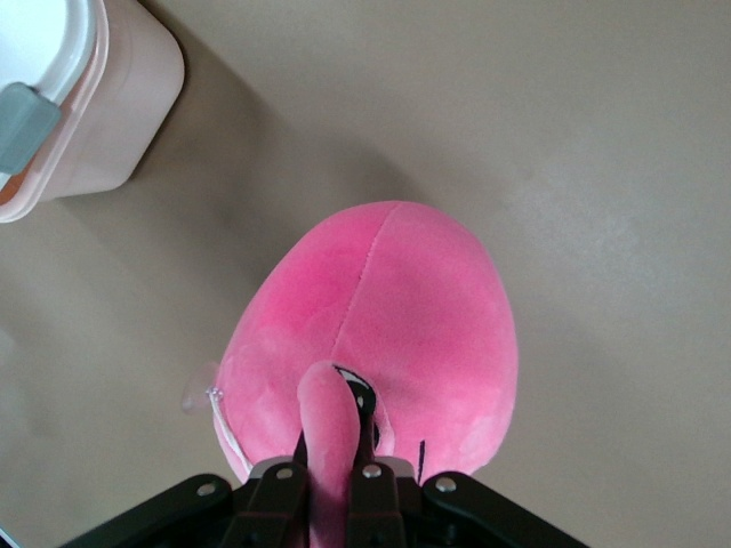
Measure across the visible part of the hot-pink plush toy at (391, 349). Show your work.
True span ≈ 14.8 cm
Opposite edges: (221, 446), (502, 287)
Apparent span = sqrt((502 - 221)^2 + (446 - 287)^2) = 323 px
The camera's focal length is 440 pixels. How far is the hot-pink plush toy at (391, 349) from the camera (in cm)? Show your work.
Distance = focal length * true span / apparent span = 440 * 14.8 / 323 = 20.2 cm
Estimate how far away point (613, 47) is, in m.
0.361
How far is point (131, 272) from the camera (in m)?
0.537
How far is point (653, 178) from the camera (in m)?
0.374
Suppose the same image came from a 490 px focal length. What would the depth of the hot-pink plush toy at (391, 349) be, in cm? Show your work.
Distance = focal length * true span / apparent span = 490 * 14.8 / 323 = 22.5 cm
